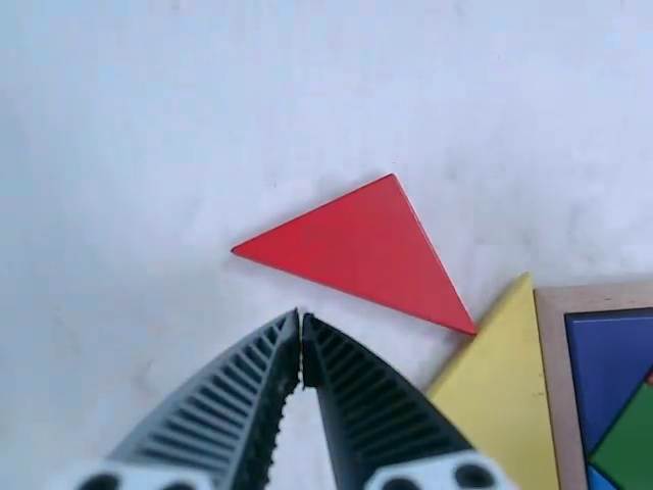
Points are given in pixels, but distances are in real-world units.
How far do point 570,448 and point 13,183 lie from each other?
22.9cm

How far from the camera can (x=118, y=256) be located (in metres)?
0.173

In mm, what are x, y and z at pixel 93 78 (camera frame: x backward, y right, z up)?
(-184, -93, 67)

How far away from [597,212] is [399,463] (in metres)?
0.155

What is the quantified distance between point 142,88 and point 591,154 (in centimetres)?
18.5

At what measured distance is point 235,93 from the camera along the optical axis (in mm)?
187

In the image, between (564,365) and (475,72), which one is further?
(475,72)

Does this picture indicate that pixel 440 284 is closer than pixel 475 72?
Yes

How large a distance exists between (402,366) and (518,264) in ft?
0.202

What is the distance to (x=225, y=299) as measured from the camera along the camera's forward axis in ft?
0.565

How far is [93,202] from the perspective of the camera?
17.6 cm

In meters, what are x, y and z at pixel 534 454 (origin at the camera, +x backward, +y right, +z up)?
(-0.165, 0.074, -0.074)

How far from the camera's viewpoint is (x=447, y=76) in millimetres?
194

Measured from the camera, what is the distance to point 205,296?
172 mm

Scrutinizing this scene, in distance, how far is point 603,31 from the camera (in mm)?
203

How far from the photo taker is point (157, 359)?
16.7cm

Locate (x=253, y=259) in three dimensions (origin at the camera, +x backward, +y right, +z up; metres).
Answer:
(-0.173, -0.028, -0.005)

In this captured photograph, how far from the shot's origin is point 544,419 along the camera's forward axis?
16.7cm

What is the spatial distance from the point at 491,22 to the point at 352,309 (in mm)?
138

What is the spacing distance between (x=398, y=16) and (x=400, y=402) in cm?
16.6
